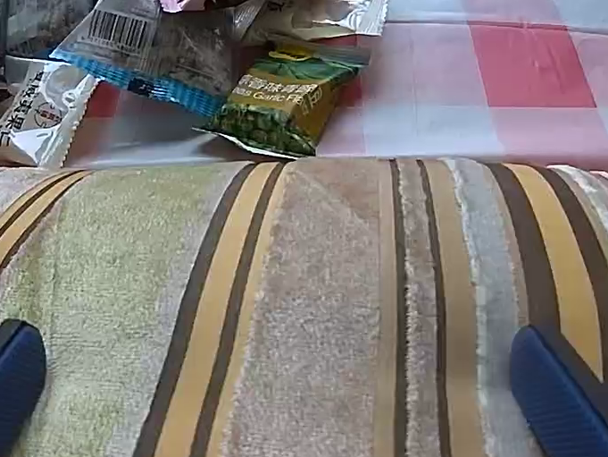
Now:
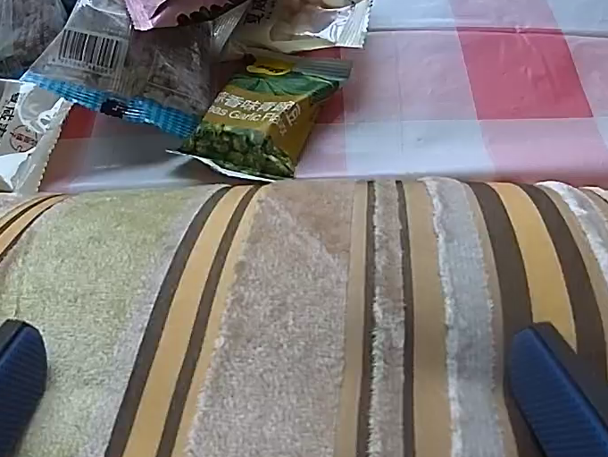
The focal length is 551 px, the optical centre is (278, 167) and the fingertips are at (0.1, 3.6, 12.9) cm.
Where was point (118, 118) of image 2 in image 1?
[144, 96]
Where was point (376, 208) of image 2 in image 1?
[401, 181]
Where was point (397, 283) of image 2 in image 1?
[425, 245]
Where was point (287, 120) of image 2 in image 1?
[309, 102]
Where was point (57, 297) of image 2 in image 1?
[95, 260]
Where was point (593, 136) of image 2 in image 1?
[596, 125]
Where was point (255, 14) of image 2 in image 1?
[277, 3]
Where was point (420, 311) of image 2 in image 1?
[448, 270]
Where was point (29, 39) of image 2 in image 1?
[54, 21]
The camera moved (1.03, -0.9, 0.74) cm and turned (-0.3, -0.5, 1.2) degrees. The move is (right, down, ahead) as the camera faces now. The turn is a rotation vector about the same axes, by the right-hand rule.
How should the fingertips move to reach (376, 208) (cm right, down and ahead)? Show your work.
Same point in image 1: (401, 181)
Lens distortion: small
Without the rotation = (401, 181) rotated by (0.3, 0.5, -1.2) degrees = (406, 176)
Parallax in y = 176 - 208 = -32 px
Pixels from centre = 176 - 167 = 9 px
Depth = (focal length * move down - pixels from centre * move ahead) / parallax = (551 * (-0.9) - 9 * 0.74) / (-32) = (-495.9 - 6.66) / (-32) = -502.56 / (-32) = 15.7 cm
Right of the camera = (x - centre x) * depth / focal length = (376 - 278) * 15.7 / 551 = 2.8 cm
Down from the camera = (y - centre y) * depth / focal length = (208 - 167) * 15.7 / 551 = 1.2 cm
Offset = (right, down, depth) - fingertips = (2.8, 1.2, 15.7) - (0.1, 3.6, 12.9) = (2.7, -2.4, 2.8) cm
Between the fingers? no
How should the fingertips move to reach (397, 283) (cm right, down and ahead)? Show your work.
Same point in image 1: (425, 245)
Lens distortion: small
Without the rotation = (425, 245) rotated by (0.3, 0.5, -1.2) degrees = (432, 239)
Parallax in y = 239 - 283 = -44 px
Pixels from centre = 239 - 167 = 72 px
Depth = (focal length * move down - pixels from centre * move ahead) / parallax = (551 * (-0.9) - 72 * 0.74) / (-44) = (-495.9 - 53.28) / (-44) = -549.18 / (-44) = 12.5 cm
Right of the camera = (x - centre x) * depth / focal length = (397 - 278) * 12.5 / 551 = 2.7 cm
Down from the camera = (y - centre y) * depth / focal length = (283 - 167) * 12.5 / 551 = 2.6 cm
Offset = (right, down, depth) - fingertips = (2.7, 2.6, 12.5) - (0.1, 3.6, 12.9) = (2.6, -1.0, -0.4) cm
Between the fingers? maybe
